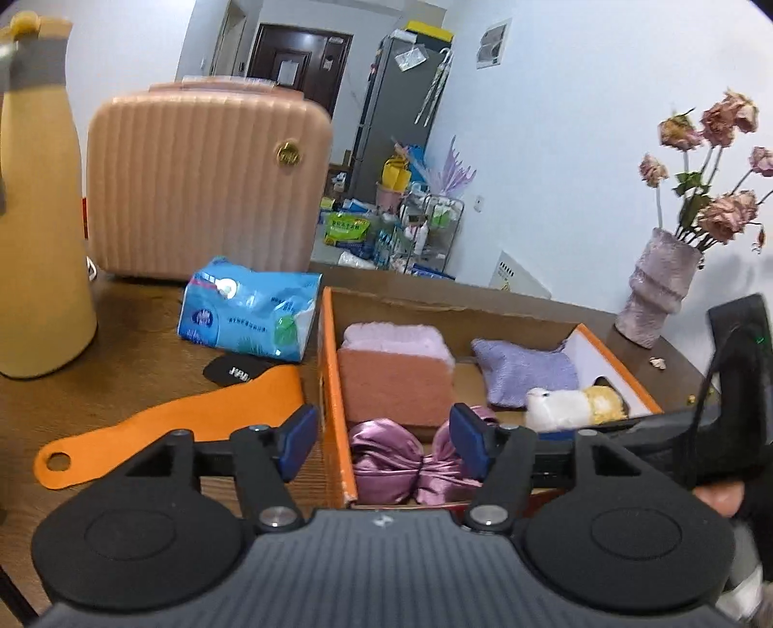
1. Give a pixel on the pink suitcase, and its distance along the optical axis in mm.
(x=203, y=179), 335 mm
2. What's the camera depth reading for the pink satin bow? (Unit: mm)
226 mm
3. Is there an orange-edged cardboard box in view? Return a boolean.
true
